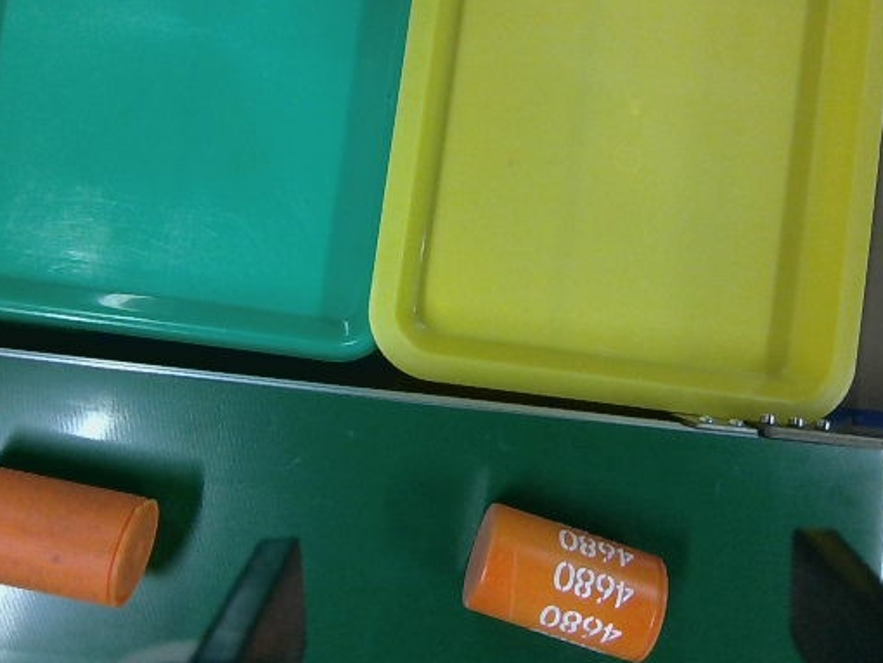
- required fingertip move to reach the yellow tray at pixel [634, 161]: 7.3 centimetres right, 8.1 centimetres up and 30.5 centimetres forward
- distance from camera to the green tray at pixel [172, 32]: 43.8 centimetres
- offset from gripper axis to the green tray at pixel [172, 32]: 18.1 centimetres left and 15.1 centimetres up
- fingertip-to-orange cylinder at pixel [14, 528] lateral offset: 20.8 centimetres left
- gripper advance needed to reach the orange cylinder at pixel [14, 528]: 16.8 centimetres
